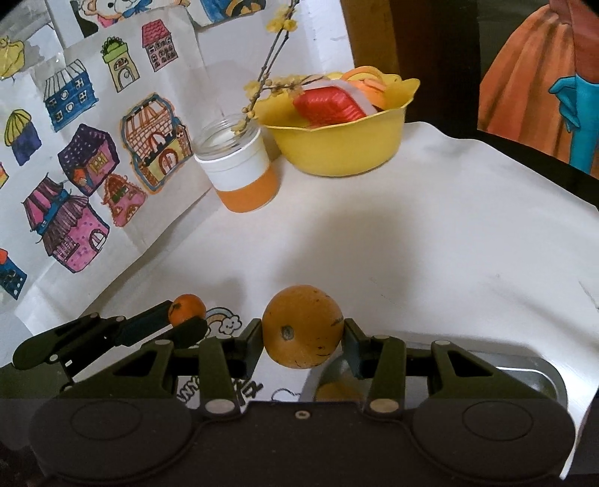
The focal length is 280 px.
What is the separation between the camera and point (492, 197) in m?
0.27

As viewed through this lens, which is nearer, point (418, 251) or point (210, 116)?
point (418, 251)

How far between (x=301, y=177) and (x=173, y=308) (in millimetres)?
252

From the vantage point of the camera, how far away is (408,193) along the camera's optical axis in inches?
11.95

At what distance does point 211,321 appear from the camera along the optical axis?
260mm

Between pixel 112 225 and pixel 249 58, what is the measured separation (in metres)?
0.28

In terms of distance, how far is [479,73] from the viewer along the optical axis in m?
0.39

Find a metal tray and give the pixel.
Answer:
(539, 374)

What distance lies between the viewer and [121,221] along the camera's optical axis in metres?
0.26

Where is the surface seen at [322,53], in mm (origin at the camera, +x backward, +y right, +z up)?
(-385, 33, 352)

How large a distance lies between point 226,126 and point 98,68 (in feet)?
0.55

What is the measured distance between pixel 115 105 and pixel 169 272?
20.6 cm

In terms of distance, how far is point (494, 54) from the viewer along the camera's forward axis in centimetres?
33.6

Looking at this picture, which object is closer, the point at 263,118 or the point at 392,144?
the point at 392,144

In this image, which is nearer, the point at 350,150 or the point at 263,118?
the point at 350,150

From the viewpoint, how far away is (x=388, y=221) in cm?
28.6

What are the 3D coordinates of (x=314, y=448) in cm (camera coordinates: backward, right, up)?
(-4.4, 0.2, -3.6)

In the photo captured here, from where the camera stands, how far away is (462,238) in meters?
0.25
